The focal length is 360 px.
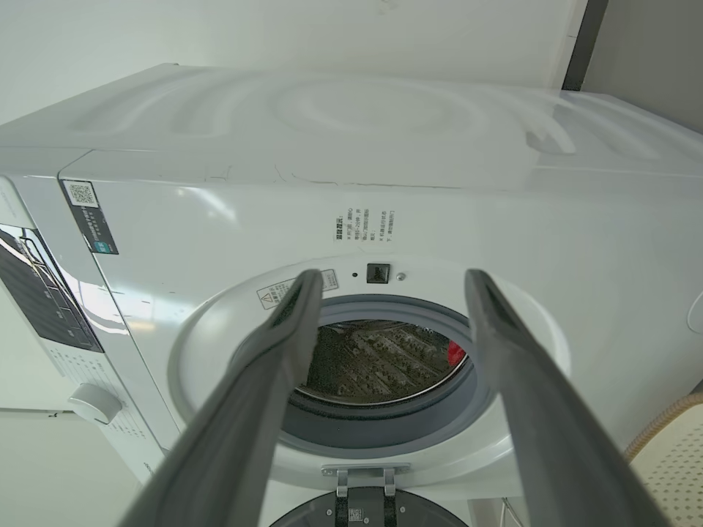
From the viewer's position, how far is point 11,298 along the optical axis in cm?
37.7

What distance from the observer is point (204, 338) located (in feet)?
1.313

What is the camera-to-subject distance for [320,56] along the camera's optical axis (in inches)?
28.97

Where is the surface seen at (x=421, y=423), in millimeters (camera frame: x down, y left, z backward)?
(253, -110, -564)

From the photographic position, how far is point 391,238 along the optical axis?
300mm

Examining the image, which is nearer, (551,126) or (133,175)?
(133,175)

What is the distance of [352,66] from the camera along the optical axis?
74.4cm

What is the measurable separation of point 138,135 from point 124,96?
0.160 m

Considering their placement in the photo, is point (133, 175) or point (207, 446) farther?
point (133, 175)

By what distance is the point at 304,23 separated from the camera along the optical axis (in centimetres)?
70.5

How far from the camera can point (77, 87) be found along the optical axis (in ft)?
2.518

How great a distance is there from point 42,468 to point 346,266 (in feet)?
4.618

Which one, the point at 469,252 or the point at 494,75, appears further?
the point at 494,75

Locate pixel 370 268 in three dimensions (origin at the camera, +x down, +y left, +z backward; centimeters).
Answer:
(0.5, -1.8, -34.4)

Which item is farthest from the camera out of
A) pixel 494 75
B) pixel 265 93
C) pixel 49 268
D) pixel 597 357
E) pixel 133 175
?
pixel 494 75

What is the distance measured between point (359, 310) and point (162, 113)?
29.6 centimetres

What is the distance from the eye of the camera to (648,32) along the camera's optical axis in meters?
0.557

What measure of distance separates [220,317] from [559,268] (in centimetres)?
33.5

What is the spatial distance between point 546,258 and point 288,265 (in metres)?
0.230

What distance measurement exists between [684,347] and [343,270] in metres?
0.419

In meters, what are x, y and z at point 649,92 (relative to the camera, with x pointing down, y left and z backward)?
(-0.298, -0.516, -0.562)

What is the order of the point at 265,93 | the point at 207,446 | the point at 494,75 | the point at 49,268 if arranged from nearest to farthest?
the point at 207,446
the point at 49,268
the point at 265,93
the point at 494,75

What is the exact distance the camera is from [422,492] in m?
0.603
